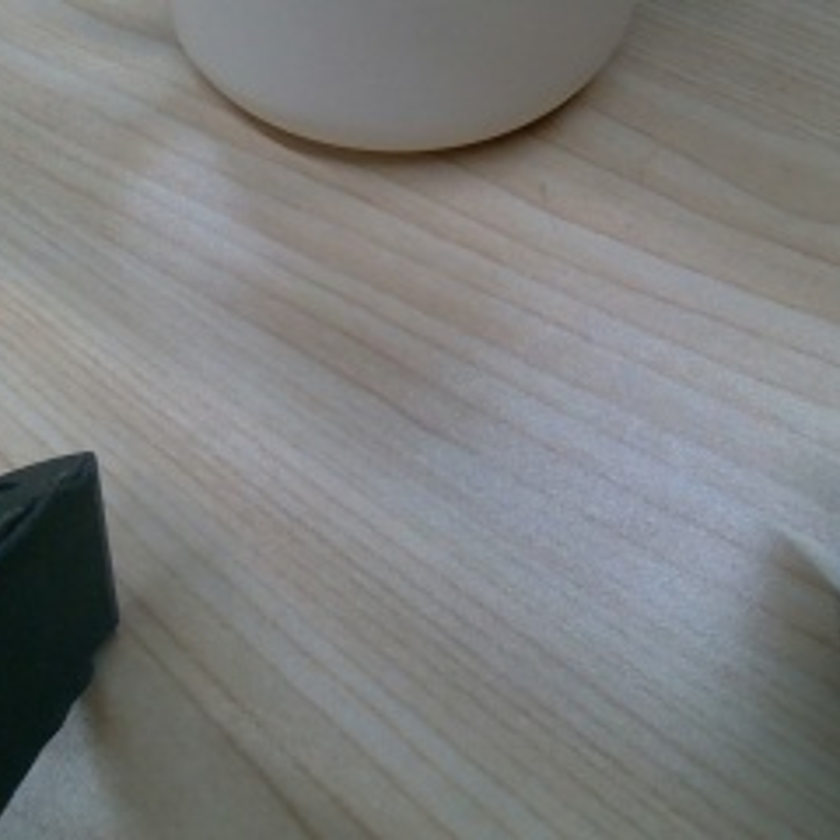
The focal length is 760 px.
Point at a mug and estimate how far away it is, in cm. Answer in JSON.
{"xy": [372, 75], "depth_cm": 11.3}
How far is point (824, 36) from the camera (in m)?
0.14
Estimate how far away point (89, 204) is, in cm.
12.5
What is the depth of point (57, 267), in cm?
11.9
